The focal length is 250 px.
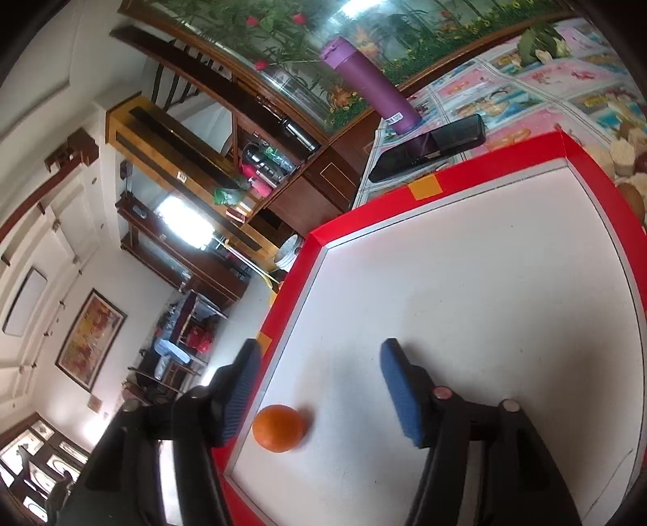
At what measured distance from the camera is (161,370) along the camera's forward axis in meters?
2.736

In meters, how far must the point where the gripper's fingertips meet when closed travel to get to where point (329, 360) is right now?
0.043

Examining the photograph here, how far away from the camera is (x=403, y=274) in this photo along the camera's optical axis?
16.6 cm

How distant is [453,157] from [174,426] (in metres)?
0.300

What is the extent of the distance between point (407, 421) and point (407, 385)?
0.044 ft

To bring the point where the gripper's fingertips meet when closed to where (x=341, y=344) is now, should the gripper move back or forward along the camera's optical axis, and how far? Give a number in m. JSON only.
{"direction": "forward", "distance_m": 0.037}

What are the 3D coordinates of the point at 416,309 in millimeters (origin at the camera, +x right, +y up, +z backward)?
(58, -18, -140)

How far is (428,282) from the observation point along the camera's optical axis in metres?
0.145

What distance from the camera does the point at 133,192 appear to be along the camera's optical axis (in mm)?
2774

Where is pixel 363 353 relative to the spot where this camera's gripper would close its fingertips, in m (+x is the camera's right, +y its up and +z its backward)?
(0.028, -0.012, -0.020)

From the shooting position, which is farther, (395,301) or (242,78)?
(242,78)

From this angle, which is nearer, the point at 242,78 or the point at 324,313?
the point at 324,313

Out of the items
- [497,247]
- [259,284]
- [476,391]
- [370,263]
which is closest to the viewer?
[476,391]

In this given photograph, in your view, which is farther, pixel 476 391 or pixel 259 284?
pixel 259 284

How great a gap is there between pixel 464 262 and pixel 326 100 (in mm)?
1437

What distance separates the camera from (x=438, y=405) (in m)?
0.064

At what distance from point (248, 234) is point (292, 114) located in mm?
1158

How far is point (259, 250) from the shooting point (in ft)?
7.371

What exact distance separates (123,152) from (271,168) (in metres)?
1.629

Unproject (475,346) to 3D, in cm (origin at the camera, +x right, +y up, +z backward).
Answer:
(7.4, -3.3, -9.9)

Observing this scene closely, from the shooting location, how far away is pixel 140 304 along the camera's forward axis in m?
3.865

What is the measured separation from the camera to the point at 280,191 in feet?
4.893

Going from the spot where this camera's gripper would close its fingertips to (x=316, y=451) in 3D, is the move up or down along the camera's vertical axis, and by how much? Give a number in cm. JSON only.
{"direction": "down", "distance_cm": 6.8}

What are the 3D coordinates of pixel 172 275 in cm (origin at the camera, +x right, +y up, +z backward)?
(-286.0, 6.6, -421.9)

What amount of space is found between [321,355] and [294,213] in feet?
5.068

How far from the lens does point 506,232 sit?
11.8 centimetres

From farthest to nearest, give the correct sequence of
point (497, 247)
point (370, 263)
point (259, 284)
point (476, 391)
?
1. point (259, 284)
2. point (370, 263)
3. point (497, 247)
4. point (476, 391)
